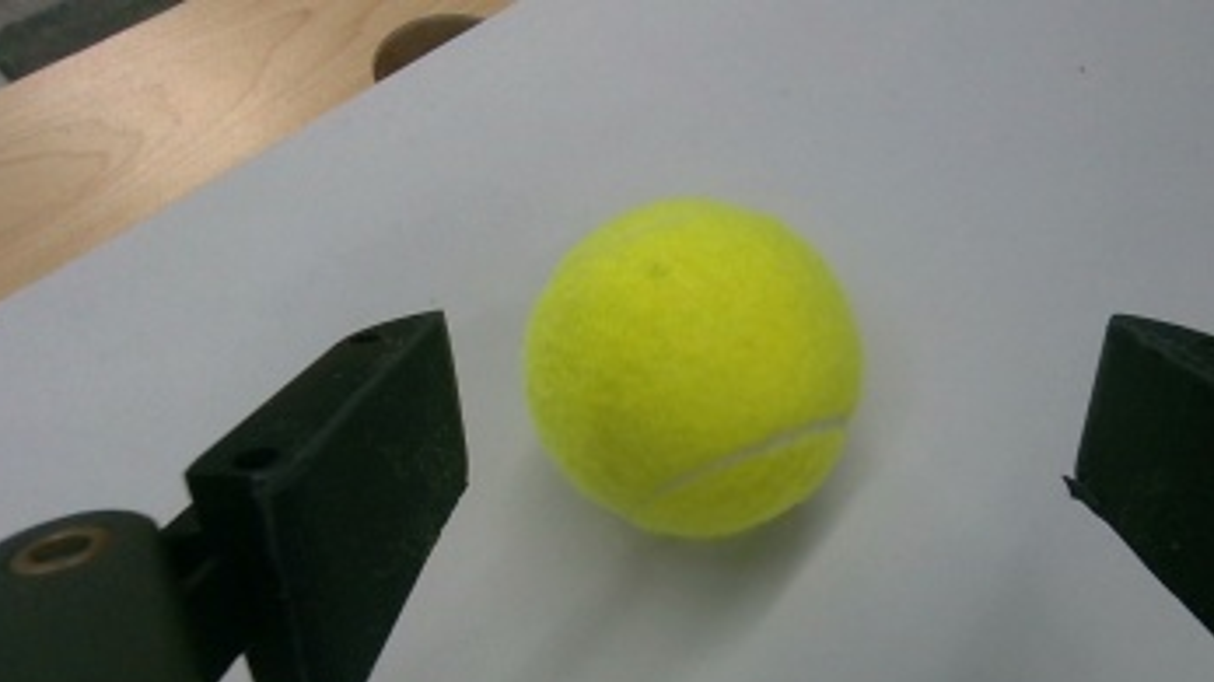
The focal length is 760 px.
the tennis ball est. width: 0.062m.
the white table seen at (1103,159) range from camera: 0.240m.
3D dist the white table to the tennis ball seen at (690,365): 0.186m.
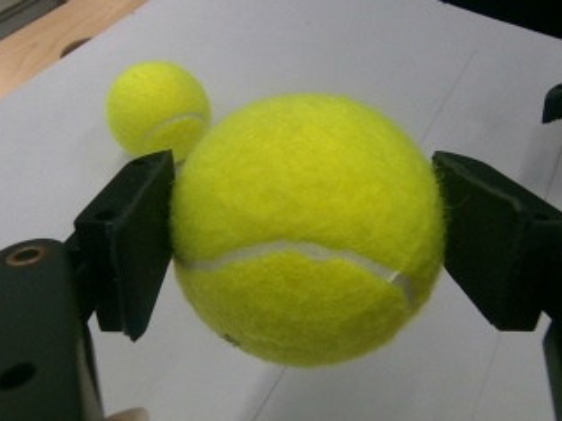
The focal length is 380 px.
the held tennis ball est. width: 0.068m.
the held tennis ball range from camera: 0.081m.
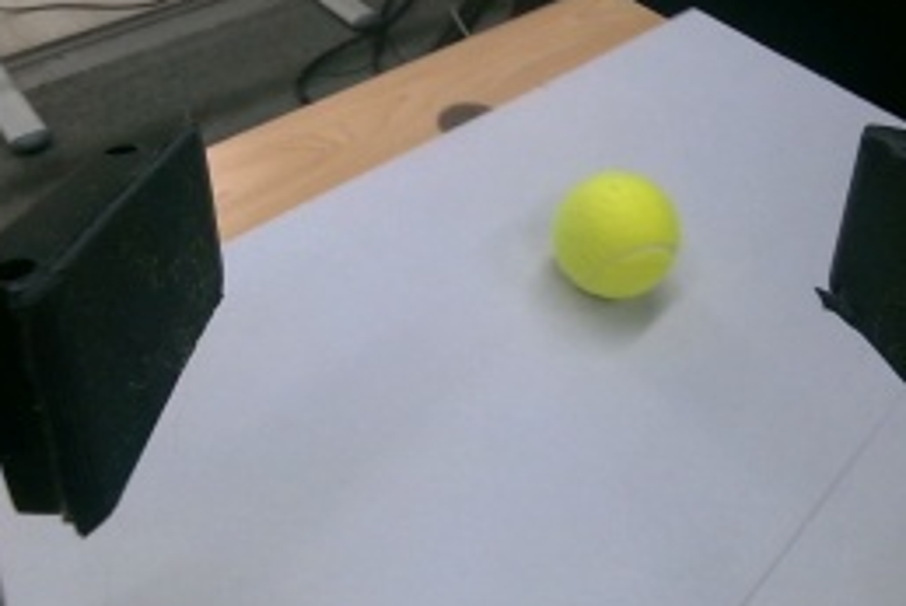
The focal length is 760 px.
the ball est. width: 0.065m.
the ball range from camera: 0.374m.
